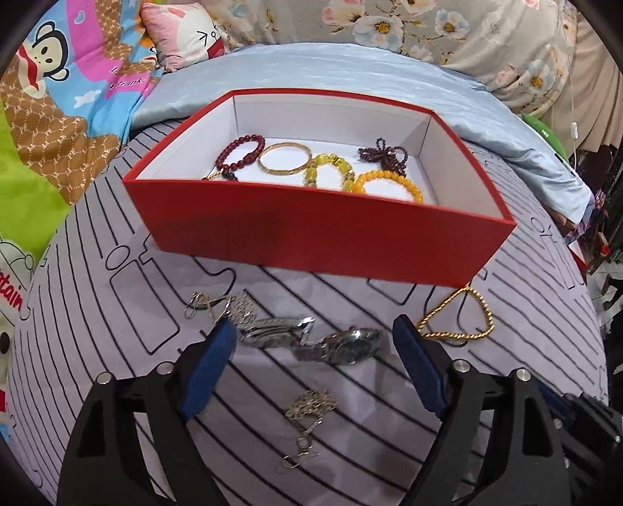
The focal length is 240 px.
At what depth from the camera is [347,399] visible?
0.349 ft

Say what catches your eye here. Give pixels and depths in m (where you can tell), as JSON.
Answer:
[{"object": "silver chain", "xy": [241, 308]}, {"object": "pale blue quilt", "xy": [351, 78], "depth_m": 0.381}, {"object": "pale chain", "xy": [308, 413]}, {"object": "cartoon blanket", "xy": [58, 97]}, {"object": "red box", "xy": [319, 238], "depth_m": 0.123}, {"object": "gold bangle", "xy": [285, 158]}]

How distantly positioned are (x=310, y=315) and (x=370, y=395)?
57 millimetres

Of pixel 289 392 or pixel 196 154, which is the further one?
pixel 196 154

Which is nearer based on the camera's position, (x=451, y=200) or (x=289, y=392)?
(x=289, y=392)

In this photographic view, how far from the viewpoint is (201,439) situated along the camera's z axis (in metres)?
0.09

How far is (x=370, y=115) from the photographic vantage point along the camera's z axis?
0.735ft

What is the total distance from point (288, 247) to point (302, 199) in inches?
1.45

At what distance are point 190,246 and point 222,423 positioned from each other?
11.0 cm

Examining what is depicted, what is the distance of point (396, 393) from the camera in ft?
0.35

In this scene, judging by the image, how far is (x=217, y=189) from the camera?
10.3 centimetres

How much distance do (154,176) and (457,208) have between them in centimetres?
22.6

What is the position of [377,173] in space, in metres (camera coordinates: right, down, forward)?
(0.063, -0.076, 0.214)

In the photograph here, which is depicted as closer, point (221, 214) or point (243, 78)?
point (221, 214)

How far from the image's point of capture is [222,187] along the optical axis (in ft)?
0.33

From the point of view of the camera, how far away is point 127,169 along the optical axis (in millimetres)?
226

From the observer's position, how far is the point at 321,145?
0.25 meters

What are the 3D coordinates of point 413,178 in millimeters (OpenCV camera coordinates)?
(104, -76, 222)
